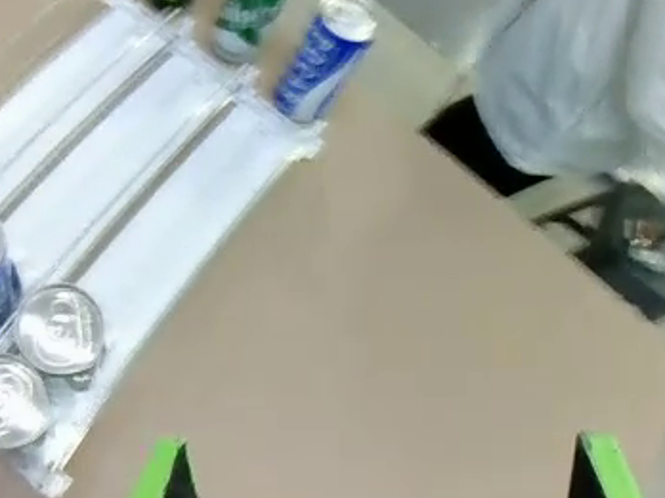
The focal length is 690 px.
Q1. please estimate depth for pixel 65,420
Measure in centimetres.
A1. I'd say 46.6 cm.

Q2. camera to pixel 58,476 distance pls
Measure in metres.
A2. Close to 0.456 m.

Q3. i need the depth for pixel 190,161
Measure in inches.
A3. It's roughly 22.6 in from the lens.

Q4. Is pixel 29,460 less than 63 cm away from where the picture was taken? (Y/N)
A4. Y

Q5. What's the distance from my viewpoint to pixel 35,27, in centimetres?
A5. 56.9 cm, roughly.

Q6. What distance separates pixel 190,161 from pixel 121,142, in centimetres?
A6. Roughly 6.0 cm.

